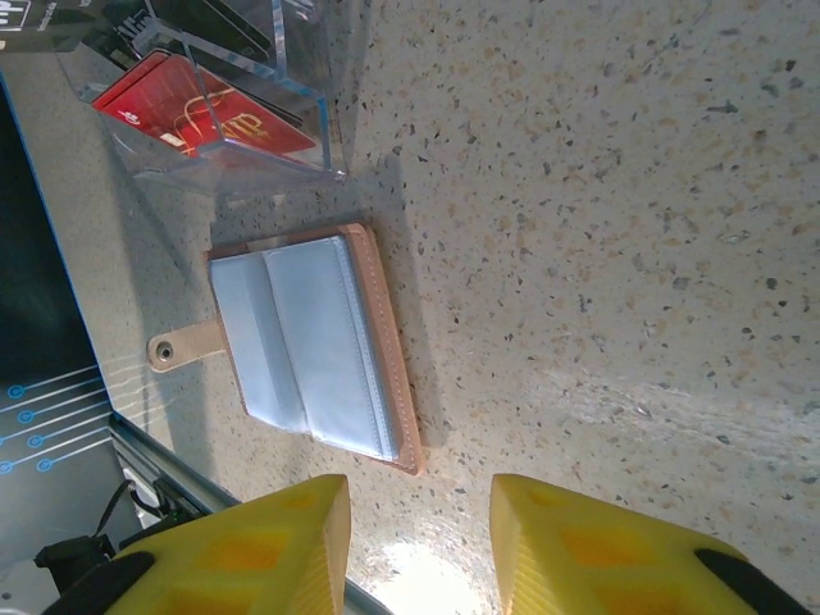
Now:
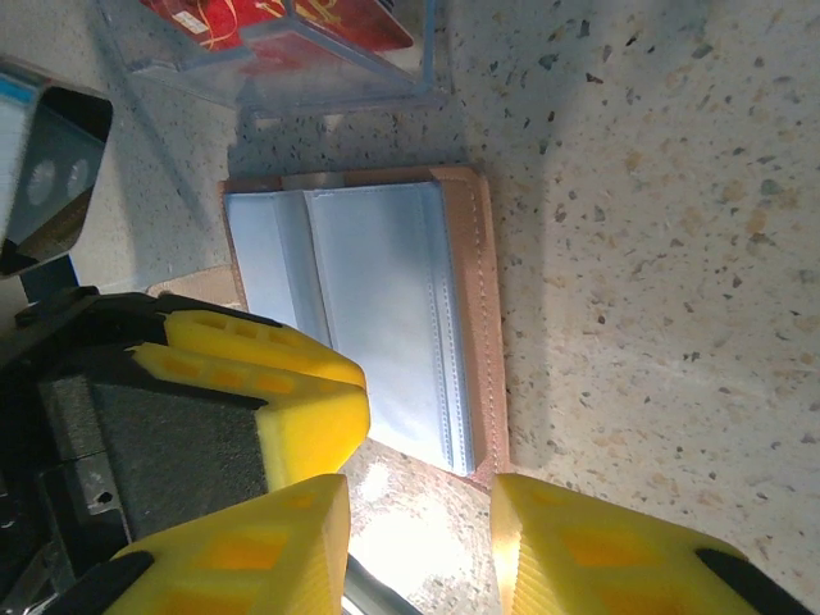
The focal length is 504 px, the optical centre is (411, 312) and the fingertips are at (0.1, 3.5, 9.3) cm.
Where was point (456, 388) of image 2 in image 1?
[375, 388]
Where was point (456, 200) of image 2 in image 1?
[356, 247]
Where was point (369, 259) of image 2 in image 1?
[308, 297]
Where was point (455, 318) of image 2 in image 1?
[367, 333]
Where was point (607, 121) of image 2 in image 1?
[434, 185]
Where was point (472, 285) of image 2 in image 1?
[374, 307]
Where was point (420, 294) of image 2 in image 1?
[343, 318]
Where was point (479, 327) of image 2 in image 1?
[383, 338]
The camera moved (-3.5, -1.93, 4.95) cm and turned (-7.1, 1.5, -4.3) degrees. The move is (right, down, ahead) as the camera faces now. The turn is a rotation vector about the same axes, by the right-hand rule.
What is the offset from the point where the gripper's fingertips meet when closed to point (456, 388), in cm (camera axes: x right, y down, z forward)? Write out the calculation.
Match in image 1: (375, 388)
Lens distortion: small
Corrected for the turn = (375, 388) rotated by (7.1, -1.5, 4.3) degrees = (359, 322)
Parallax in x = 359 - 456 = -97 px
Pixels from centre = 359 - 411 = -52 px
Depth = (focal length * move right - pixels from centre * move ahead) / parallax = (504 * (-3.5) - (-52) * 4.95) / (-97) = (-1764 - (-257.4)) / (-97) = -1506.6 / (-97) = 15.5 cm
Right of the camera = (x - centre x) * depth / focal length = (456 - 411) * 15.5 / 504 = 1.4 cm
Down from the camera = (y - centre y) * depth / focal length = (388 - 312) * 15.5 / 504 = 2.3 cm
From the fingertips = (right, down, depth) - fingertips = (1.4, 2.3, 15.5) - (0.1, 3.5, 9.3) = (1.3, -1.2, 6.2) cm
Is that point where the fingertips would close? no
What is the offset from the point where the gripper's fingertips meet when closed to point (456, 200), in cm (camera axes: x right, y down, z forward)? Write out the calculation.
Match in image 1: (356, 247)
Lens distortion: small
Corrected for the turn = (356, 247) rotated by (7.1, -1.5, 4.3) degrees = (349, 177)
Parallax in x = 349 - 456 = -107 px
Pixels from centre = 349 - 411 = -62 px
Depth = (focal length * move right - pixels from centre * move ahead) / parallax = (504 * (-3.5) - (-62) * 4.95) / (-107) = (-1764 - (-306.9)) / (-107) = -1457.1 / (-107) = 13.6 cm
Right of the camera = (x - centre x) * depth / focal length = (456 - 411) * 13.6 / 504 = 1.2 cm
Down from the camera = (y - centre y) * depth / focal length = (200 - 312) * 13.6 / 504 = -3.0 cm
From the fingertips = (right, down, depth) - fingertips = (1.2, -3.0, 13.6) - (0.1, 3.5, 9.3) = (1.1, -6.5, 4.3) cm
Is that point where the fingertips would close? no
